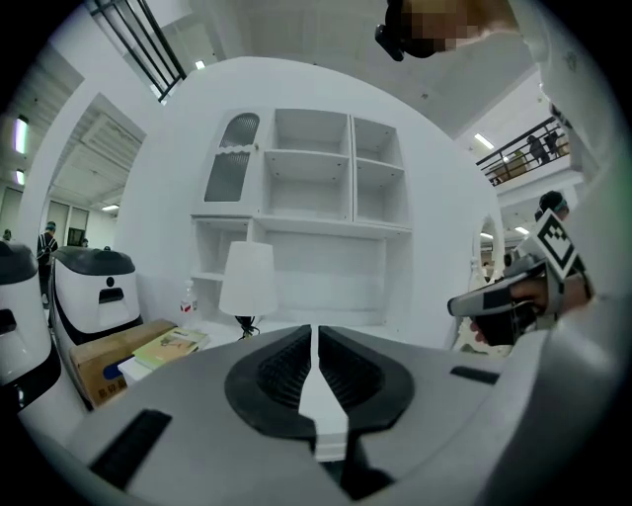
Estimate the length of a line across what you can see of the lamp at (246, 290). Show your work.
Actual size ≈ 13.5 cm
Endpoints: (221, 290), (276, 290)
Size in the image = 276 − 221 = 55 px
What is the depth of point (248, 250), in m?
0.34
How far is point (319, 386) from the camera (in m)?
0.33
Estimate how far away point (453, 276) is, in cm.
90.0
